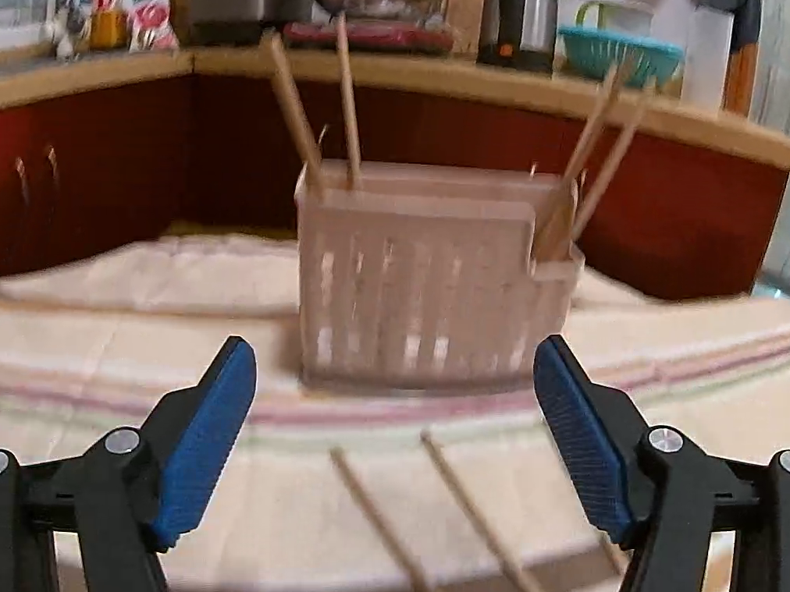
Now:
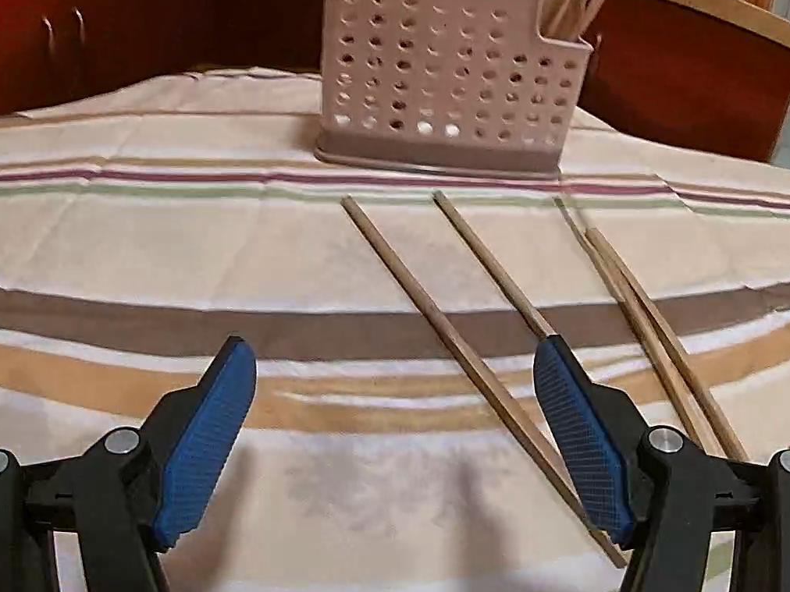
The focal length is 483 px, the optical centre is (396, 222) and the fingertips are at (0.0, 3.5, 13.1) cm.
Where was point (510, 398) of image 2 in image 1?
out of view
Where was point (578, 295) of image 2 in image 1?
[566, 537]
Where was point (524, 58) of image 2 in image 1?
[512, 290]
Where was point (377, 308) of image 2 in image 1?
[372, 584]
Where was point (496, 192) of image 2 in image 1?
[484, 420]
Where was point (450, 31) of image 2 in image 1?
[433, 269]
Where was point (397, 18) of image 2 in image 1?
[376, 262]
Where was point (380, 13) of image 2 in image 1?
[357, 258]
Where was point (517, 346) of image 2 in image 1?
out of view
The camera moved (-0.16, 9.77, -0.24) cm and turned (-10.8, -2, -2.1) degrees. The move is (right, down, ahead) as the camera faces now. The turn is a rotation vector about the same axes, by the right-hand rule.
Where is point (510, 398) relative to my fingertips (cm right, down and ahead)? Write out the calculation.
Same point in image 1: out of view, so can't triangulate
Estimated depth ≈ 18.2 cm
Right of the camera ≈ 4.6 cm
Down from the camera ≈ 7.1 cm
Offset = (right, down, depth) - fingertips = (4.6, 7.1, 18.2) - (0.0, 3.5, 13.1) = (4.6, 3.6, 5.1) cm
If I closed now, would that point be between the fingertips? no
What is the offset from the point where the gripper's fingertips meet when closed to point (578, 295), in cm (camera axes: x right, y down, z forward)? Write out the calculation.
Same point in image 1: (566, 537)
Lens distortion: too large to triangulate
Estimated depth ≈ 24.2 cm
Right of the camera ≈ 9.7 cm
Down from the camera ≈ 3.9 cm
Offset = (right, down, depth) - fingertips = (9.7, 3.9, 24.2) - (0.0, 3.5, 13.1) = (9.7, 0.4, 11.1) cm
If I closed now, would that point be between the fingertips? no
